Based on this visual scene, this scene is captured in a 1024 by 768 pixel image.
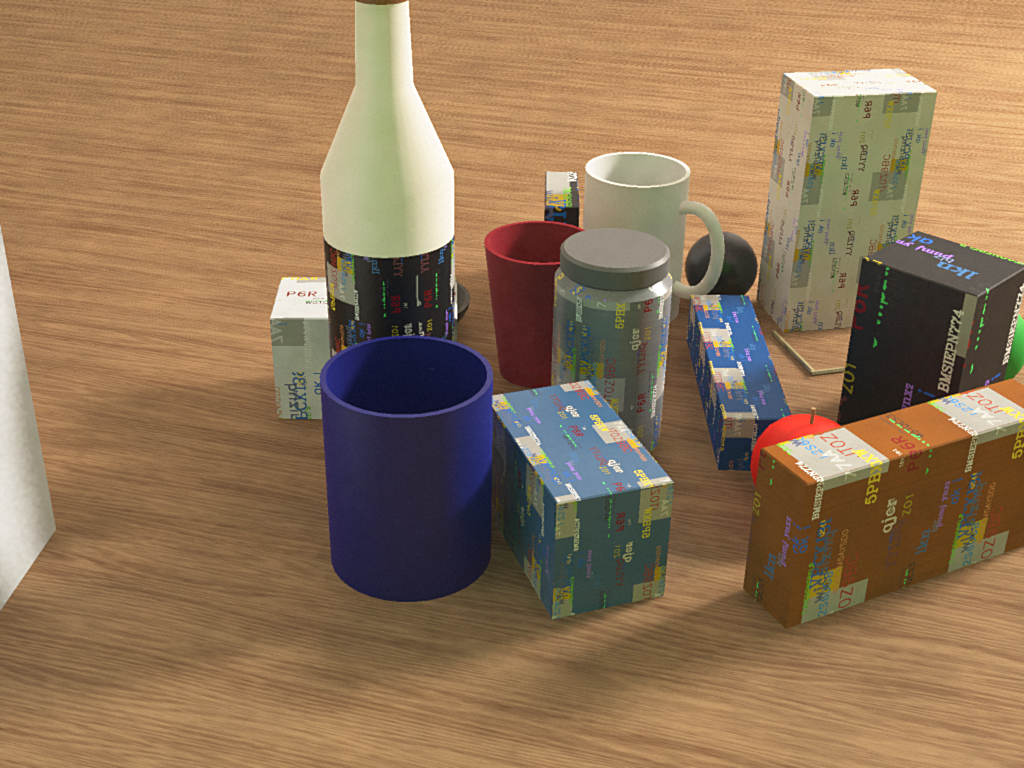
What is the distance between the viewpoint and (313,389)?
86.0 centimetres

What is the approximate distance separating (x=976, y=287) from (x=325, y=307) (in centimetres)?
40.3

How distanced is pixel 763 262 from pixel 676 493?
0.29 meters

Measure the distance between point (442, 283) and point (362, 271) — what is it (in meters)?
0.05

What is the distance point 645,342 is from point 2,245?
0.36 metres

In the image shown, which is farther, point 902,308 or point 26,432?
point 902,308

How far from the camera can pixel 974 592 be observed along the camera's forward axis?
720mm

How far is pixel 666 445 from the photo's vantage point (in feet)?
2.79

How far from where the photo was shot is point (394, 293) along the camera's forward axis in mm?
744

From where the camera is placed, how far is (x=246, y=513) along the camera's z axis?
77.5cm

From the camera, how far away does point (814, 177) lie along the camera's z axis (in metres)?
0.94

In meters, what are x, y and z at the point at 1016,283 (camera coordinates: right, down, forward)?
(0.311, -0.062, 0.809)

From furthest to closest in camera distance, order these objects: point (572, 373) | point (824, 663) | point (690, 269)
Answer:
point (690, 269), point (572, 373), point (824, 663)

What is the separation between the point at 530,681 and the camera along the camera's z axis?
25.63 inches

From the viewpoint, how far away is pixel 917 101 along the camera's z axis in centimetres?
92.5

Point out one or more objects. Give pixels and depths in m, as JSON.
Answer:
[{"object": "box", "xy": [928, 325], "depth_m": 0.802}]

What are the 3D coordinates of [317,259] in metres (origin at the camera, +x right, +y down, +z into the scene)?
(-0.164, -0.105, 1.105)

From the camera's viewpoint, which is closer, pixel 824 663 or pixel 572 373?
pixel 824 663
